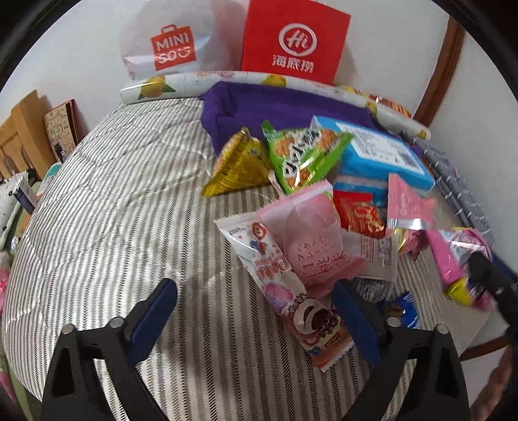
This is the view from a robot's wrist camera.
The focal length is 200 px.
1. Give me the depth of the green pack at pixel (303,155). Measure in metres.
0.140 metres
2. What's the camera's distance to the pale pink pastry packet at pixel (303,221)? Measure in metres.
0.121 metres
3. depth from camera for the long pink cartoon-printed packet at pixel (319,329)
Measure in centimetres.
10.2 centimetres
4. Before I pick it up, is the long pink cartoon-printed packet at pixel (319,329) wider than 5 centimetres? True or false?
False
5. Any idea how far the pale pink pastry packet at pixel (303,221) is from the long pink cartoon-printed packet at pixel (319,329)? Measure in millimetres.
67 millimetres
